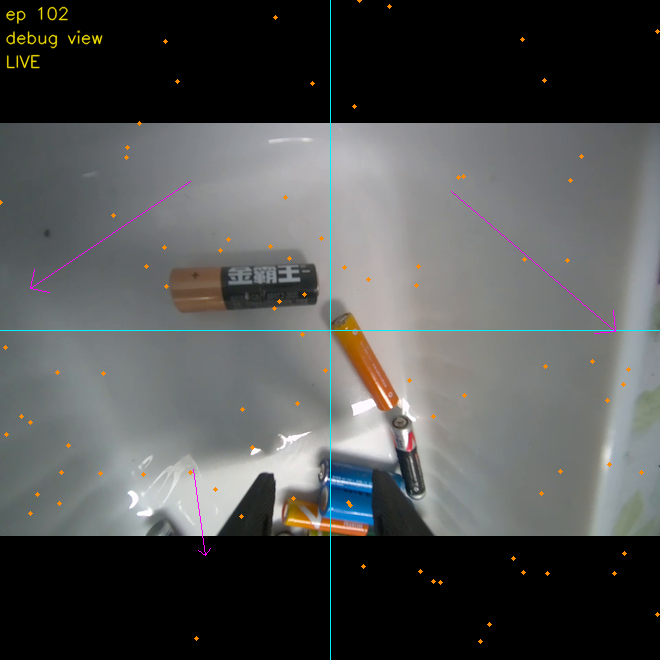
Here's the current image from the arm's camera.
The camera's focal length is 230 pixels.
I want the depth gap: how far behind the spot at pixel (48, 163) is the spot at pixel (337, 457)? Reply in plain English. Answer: It's 0.042 meters farther away.
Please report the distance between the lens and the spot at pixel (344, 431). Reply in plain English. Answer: It's about 0.108 meters away.
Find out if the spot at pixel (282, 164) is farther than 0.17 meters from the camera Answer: no
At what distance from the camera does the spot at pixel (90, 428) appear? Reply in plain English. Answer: I'd say 0.089 meters.
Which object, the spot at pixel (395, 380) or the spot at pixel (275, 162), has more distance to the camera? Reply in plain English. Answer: That's the spot at pixel (395, 380).
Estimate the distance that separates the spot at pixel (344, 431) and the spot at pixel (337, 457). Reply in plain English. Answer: About 0.014 meters.
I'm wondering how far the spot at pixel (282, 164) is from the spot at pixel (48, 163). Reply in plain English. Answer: About 0.068 meters apart.
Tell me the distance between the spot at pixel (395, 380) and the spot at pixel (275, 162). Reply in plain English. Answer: About 0.092 meters apart.
